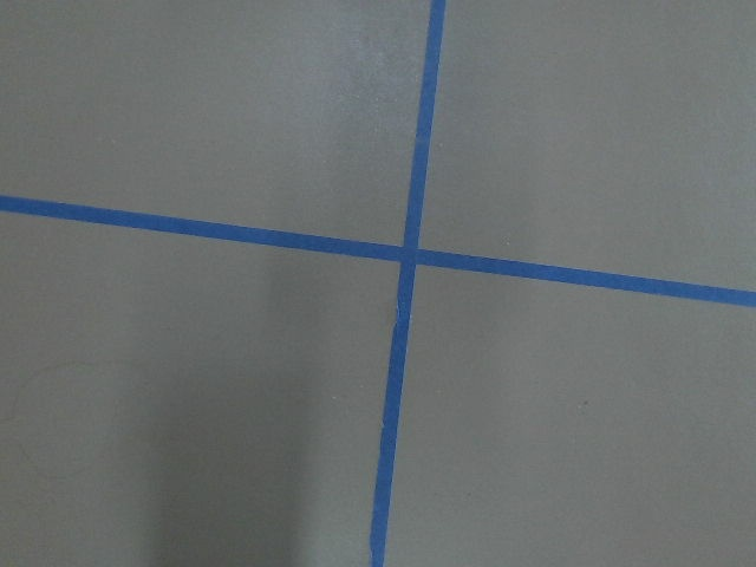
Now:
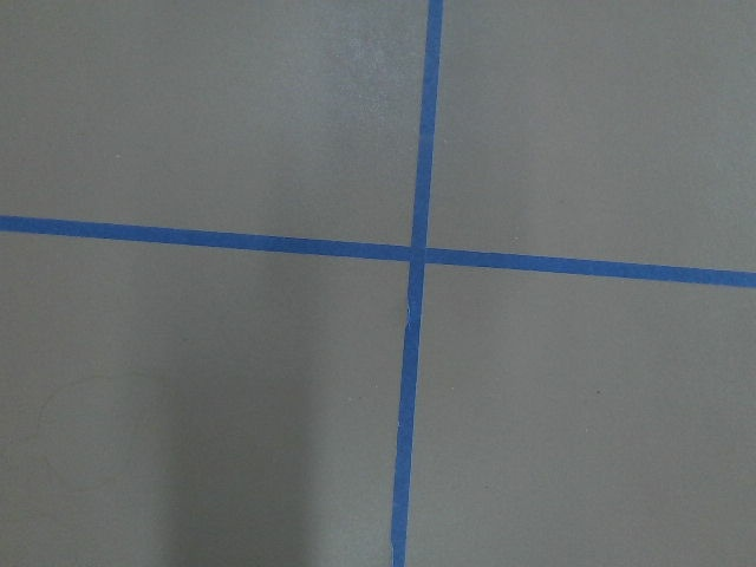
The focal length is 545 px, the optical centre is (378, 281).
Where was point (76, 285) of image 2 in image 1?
[62, 269]
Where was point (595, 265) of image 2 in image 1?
[586, 274]
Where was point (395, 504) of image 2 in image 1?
[375, 508]
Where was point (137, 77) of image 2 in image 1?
[138, 66]
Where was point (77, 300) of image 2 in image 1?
[63, 285]
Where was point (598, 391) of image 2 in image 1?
[585, 401]
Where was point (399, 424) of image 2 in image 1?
[383, 426]
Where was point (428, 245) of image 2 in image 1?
[419, 246]
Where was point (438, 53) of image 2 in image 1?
[438, 59]
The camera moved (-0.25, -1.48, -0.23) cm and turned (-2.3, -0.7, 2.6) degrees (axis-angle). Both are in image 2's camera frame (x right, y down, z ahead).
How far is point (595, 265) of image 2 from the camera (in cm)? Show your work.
Same point in image 1: (586, 274)
Lens distortion: small
Without the rotation = (586, 274) rotated by (2.3, 0.7, -2.6) degrees = (593, 242)
Parallax in y = 242 − 265 = -23 px
Pixels from centre = 242 − 281 = -39 px
Depth = (focal length × move down − pixels from centre × move ahead) ÷ parallax = (545 × (-1.48) − (-39) × (-0.23)) ÷ (-23) = (-806.6 − 8.97) ÷ (-23) = -815.57 ÷ (-23) = 35.5 cm
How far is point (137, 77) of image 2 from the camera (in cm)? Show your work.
Same point in image 1: (138, 66)
Lens distortion: small
Without the rotation = (138, 66) rotated by (2.3, 0.7, -2.6) degrees = (132, 53)
Parallax in y = 53 − 77 = -24 px
Pixels from centre = 53 − 281 = -228 px
Depth = (focal length × move down − pixels from centre × move ahead) ÷ parallax = (545 × (-1.48) − (-228) × (-0.23)) ÷ (-24) = (-806.6 − 52.44) ÷ (-24) = -859.04 ÷ (-24) = 35.8 cm
